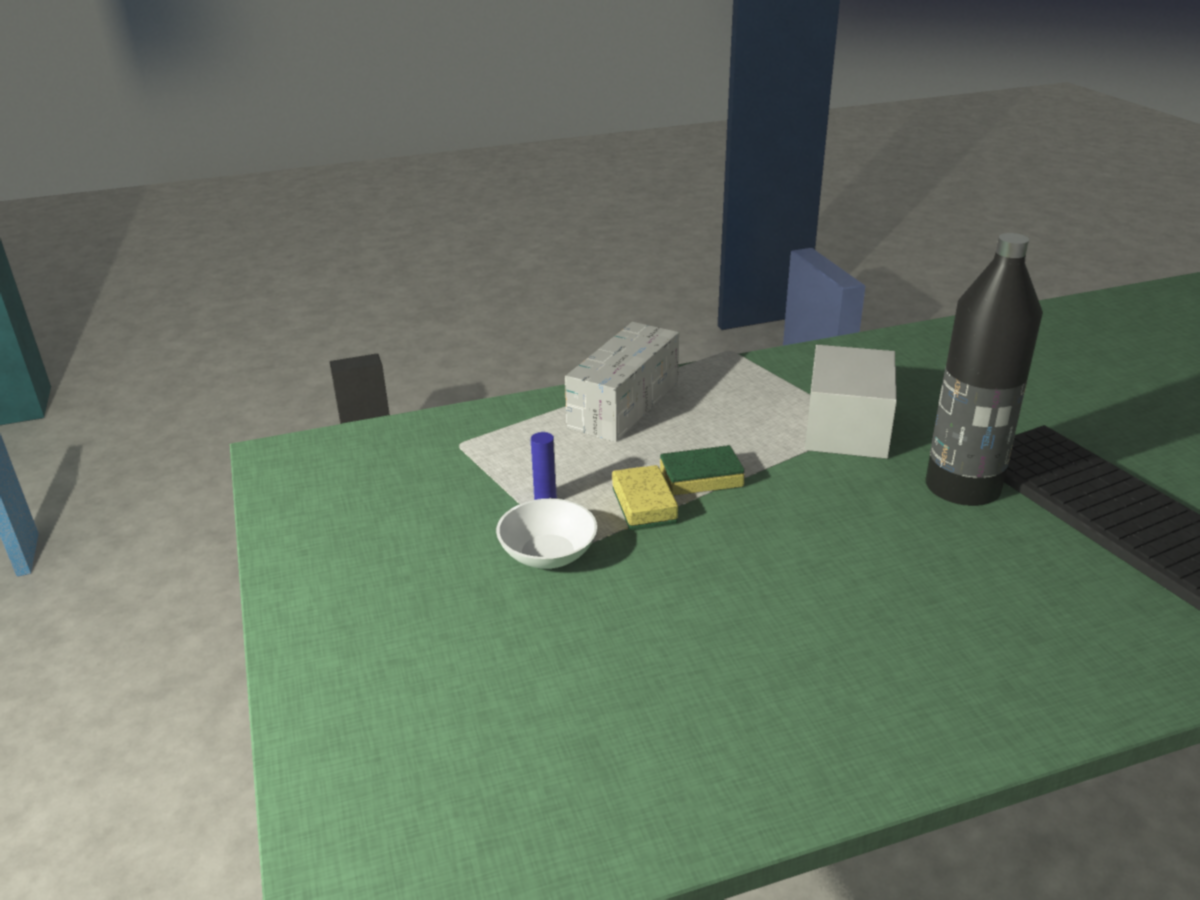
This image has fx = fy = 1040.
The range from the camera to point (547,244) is 4.4 m.
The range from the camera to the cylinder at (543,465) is 1.2 m.
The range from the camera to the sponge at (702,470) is 1.2 m.
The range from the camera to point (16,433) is 3.1 m.
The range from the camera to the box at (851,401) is 1.3 m.
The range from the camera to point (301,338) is 3.6 m.
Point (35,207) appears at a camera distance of 4.9 m.
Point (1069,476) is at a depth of 1.2 m.
